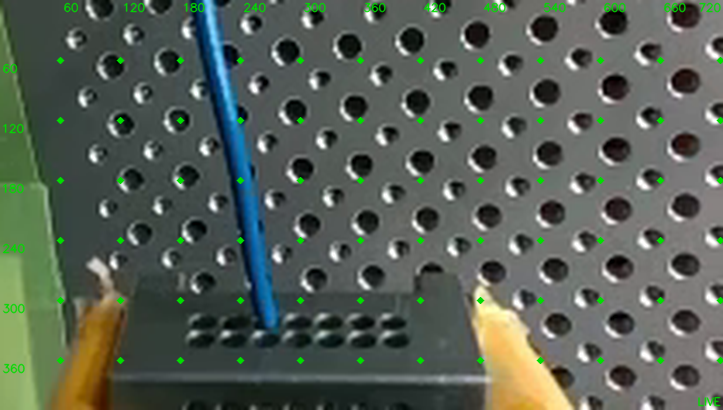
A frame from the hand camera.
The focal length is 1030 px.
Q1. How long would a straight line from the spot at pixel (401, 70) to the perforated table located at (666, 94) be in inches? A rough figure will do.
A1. 3

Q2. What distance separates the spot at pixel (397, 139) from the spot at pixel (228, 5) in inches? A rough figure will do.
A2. 3

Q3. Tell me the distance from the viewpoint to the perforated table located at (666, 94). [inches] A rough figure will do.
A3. 13

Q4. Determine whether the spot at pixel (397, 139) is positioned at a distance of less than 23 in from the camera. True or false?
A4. true

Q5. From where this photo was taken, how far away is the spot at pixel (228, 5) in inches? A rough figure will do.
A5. 13

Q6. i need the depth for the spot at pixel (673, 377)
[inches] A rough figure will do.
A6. 14

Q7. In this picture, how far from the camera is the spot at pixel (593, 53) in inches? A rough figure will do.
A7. 13

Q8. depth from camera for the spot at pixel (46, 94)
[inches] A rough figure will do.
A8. 14

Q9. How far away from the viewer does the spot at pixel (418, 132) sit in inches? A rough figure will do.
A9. 13

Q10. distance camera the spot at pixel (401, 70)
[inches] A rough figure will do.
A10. 13

